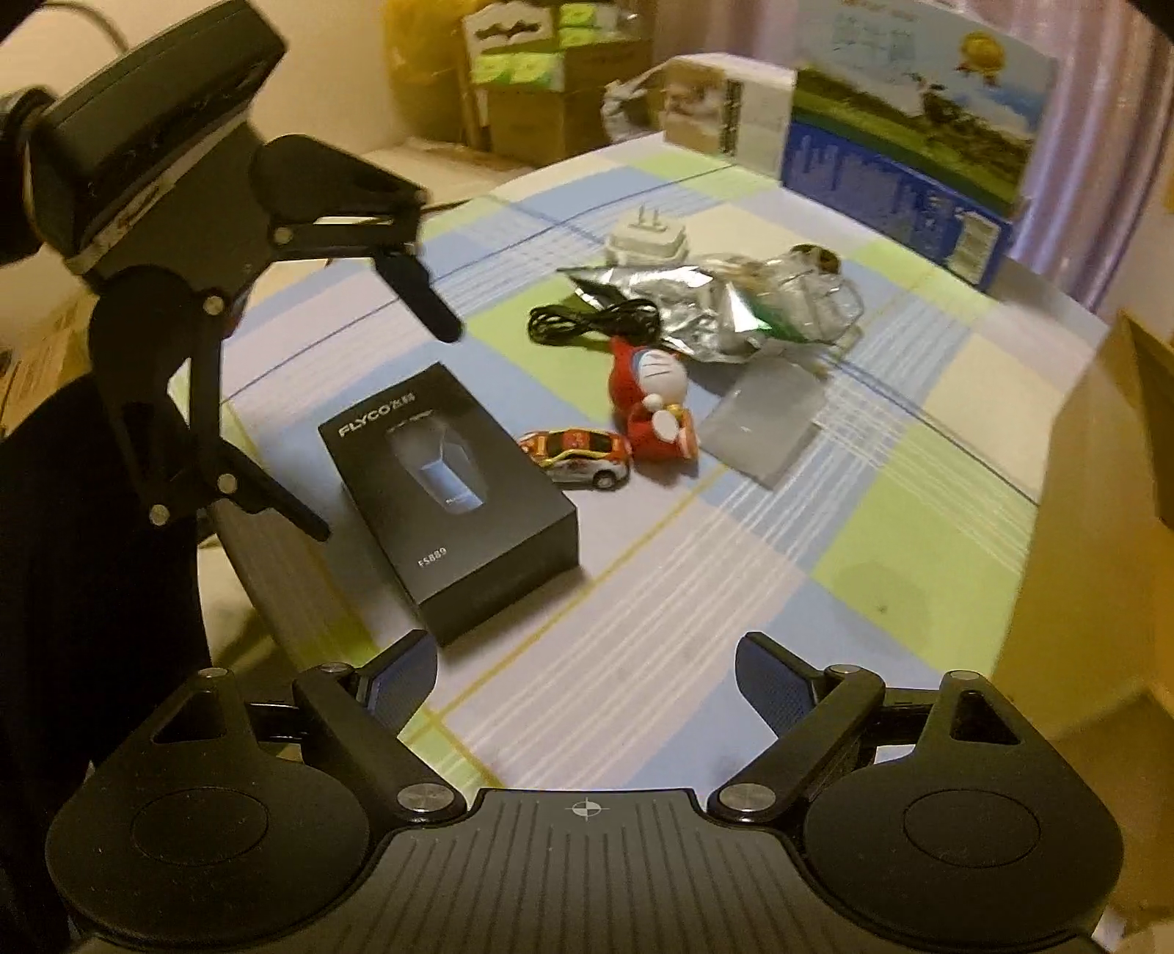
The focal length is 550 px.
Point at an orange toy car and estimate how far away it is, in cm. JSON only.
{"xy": [580, 456], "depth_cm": 28.2}
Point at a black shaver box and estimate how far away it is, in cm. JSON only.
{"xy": [448, 500], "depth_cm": 23.2}
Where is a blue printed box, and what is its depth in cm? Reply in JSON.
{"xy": [903, 169], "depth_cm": 42.4}
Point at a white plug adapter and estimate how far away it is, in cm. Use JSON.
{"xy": [650, 235], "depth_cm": 41.3}
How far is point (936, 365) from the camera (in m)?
0.366
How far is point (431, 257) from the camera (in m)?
0.451
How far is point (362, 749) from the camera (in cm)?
6.6
